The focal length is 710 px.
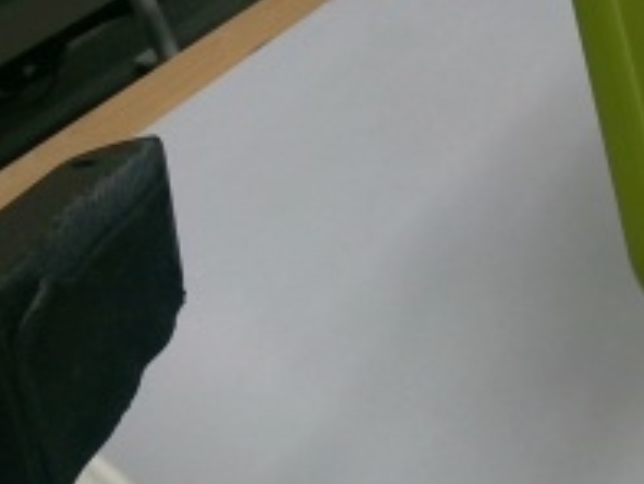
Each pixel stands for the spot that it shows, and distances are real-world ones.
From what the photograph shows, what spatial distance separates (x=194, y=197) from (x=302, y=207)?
64 millimetres

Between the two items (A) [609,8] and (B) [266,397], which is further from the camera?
(B) [266,397]

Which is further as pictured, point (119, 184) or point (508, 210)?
point (508, 210)

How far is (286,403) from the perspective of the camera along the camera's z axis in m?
0.272

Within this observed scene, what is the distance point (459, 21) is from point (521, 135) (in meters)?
0.141

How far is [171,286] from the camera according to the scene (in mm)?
100

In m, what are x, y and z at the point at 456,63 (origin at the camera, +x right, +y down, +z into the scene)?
(0.082, -0.109, 0.420)

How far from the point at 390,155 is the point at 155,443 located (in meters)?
0.179

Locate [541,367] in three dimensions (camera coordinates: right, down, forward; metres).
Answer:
(0.080, 0.046, 0.252)

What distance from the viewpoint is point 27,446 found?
73 millimetres

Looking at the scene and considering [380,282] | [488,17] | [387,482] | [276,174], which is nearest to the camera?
[387,482]

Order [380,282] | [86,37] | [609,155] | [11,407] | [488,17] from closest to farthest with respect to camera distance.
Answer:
[11,407]
[609,155]
[380,282]
[488,17]
[86,37]

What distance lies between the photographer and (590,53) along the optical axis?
169mm

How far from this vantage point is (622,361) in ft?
0.800

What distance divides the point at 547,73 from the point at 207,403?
0.255 metres

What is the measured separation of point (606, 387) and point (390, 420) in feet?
0.252

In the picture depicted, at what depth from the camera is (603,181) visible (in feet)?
1.024

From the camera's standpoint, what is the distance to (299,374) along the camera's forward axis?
0.921 feet

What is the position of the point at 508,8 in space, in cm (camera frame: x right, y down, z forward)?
(12.5, -15.7, 45.5)

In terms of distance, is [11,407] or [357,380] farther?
[357,380]

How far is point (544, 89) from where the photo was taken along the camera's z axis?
0.376 metres

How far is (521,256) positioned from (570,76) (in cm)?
14.1

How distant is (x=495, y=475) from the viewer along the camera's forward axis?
0.228m
